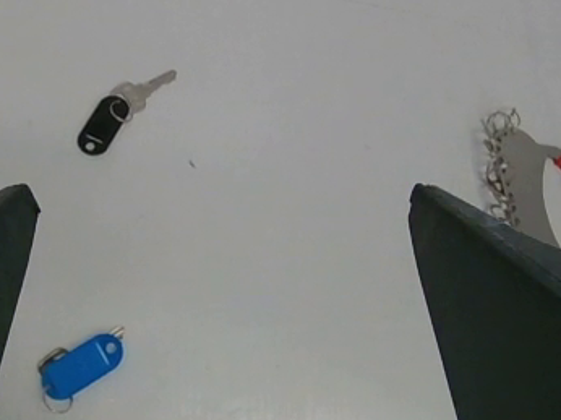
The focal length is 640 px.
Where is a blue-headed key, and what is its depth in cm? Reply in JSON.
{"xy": [67, 372], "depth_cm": 35.6}
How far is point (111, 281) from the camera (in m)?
0.392
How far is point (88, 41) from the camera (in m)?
0.468
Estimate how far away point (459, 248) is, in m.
0.119
